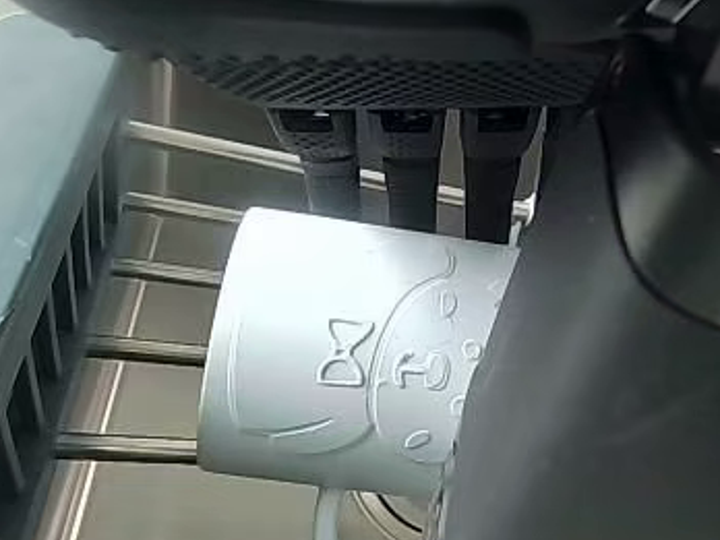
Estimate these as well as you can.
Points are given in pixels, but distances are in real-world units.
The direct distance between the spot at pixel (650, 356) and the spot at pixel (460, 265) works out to six centimetres.
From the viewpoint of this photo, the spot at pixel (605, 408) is six centimetres away.
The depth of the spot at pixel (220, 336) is twelve centimetres.
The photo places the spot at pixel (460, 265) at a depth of twelve centimetres.
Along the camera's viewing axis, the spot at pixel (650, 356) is six centimetres out.
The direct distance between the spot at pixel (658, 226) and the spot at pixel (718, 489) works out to three centimetres.
